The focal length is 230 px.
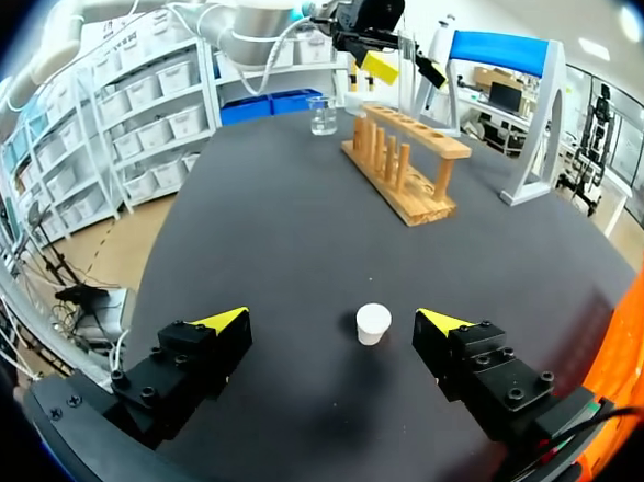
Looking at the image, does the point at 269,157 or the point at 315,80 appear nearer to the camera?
the point at 269,157

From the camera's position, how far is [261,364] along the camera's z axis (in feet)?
0.458

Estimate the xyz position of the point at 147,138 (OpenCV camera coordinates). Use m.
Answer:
(-1.531, -0.856, 1.435)

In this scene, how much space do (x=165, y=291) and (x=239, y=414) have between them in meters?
0.139

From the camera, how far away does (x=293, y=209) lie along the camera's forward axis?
0.270 meters

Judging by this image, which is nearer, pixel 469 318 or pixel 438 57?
pixel 469 318

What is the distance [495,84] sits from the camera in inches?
51.98

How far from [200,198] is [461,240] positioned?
34.9 centimetres

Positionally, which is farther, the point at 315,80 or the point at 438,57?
the point at 315,80

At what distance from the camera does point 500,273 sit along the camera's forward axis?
17.2 cm

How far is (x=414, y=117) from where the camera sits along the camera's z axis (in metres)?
0.428

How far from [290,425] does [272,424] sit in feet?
0.036

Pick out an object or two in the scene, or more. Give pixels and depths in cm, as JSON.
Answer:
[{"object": "stopper", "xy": [373, 322], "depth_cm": 13.0}, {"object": "counter", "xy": [273, 227], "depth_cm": 24.8}]

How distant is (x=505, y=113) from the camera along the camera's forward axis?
122.1cm

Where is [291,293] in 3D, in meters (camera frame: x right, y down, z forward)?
(-0.025, 0.042, 0.184)

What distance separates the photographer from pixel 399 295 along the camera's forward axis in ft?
0.568

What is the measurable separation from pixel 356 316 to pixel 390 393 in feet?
0.210

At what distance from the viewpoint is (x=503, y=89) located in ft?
4.160
